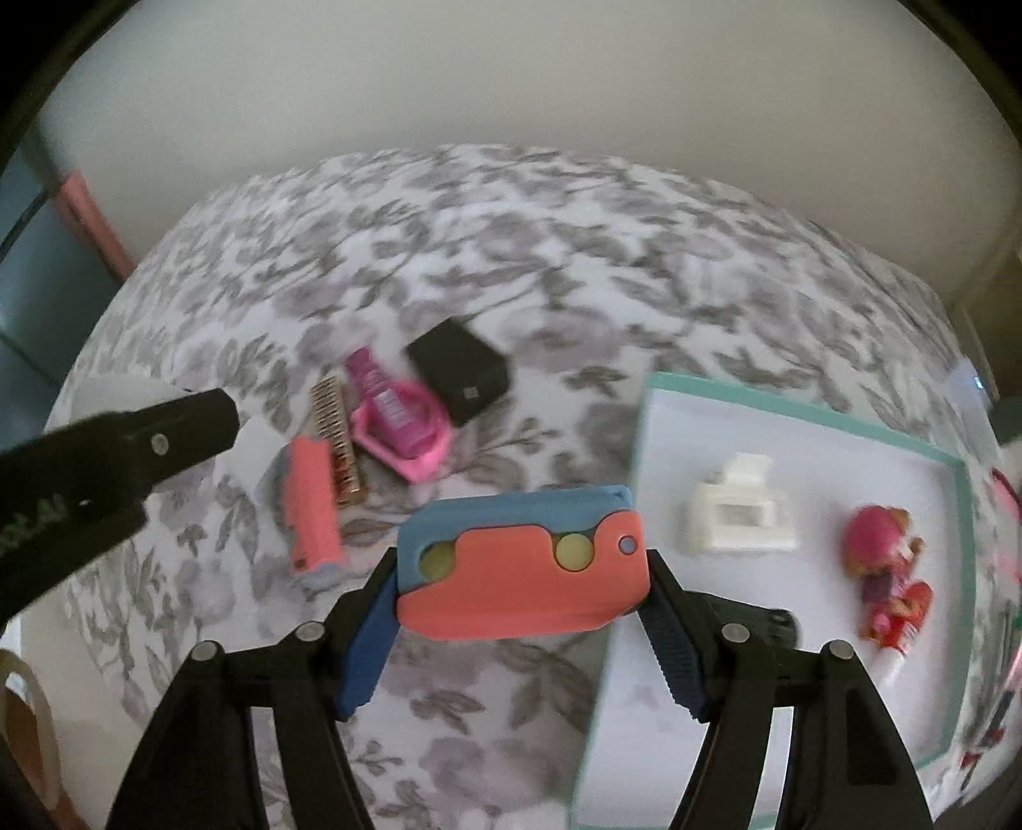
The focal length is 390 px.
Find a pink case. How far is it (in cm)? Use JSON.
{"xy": [420, 468], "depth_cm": 19.7}
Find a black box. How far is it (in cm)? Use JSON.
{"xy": [466, 373], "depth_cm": 20.2}
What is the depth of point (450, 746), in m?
0.153
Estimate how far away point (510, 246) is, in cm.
28.1
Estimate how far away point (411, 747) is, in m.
0.152
